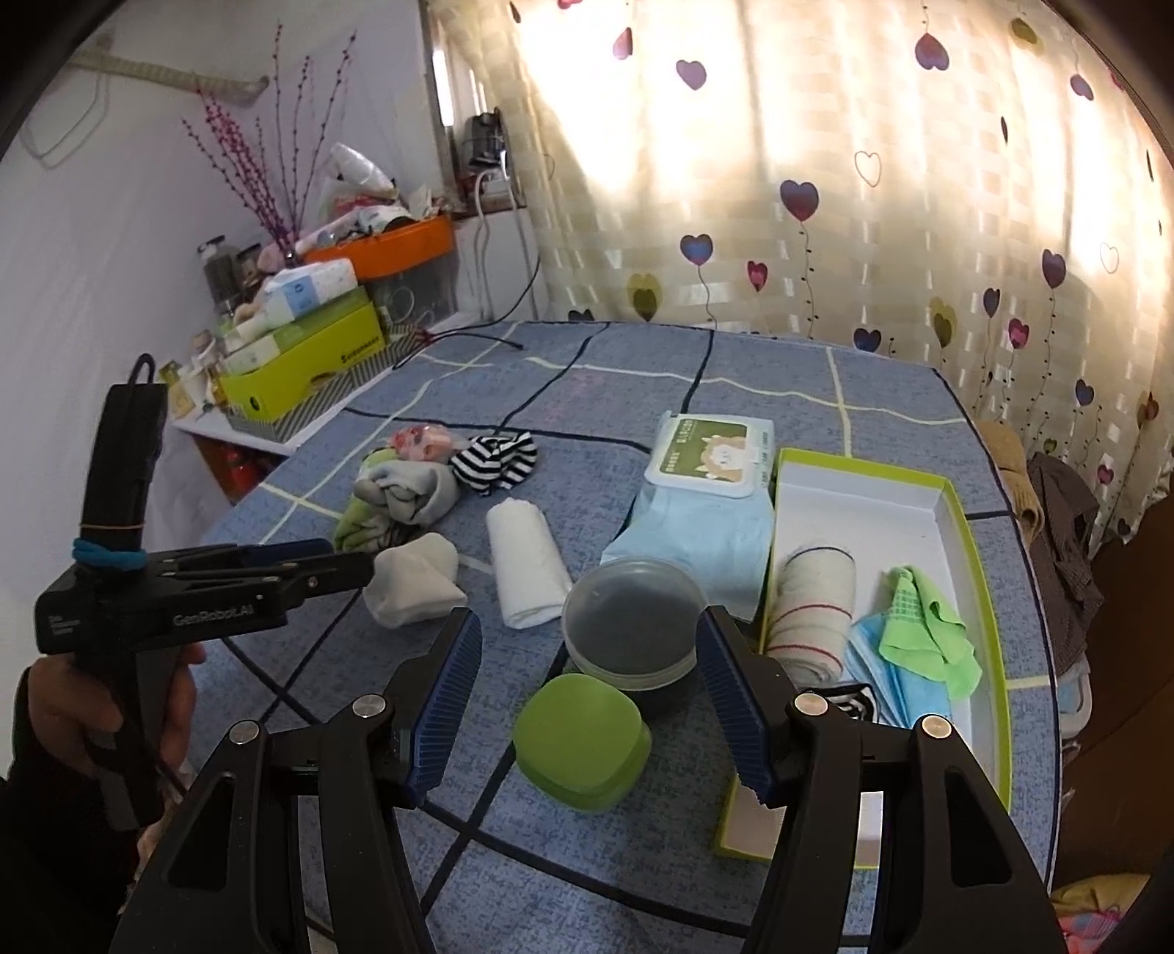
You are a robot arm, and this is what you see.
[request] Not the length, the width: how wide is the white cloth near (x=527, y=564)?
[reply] It's about 4.5 centimeters across.
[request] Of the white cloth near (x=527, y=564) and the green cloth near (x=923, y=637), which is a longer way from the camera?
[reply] The white cloth, by depth.
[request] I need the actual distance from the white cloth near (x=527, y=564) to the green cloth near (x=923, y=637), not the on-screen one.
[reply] roughly 24.0 centimeters
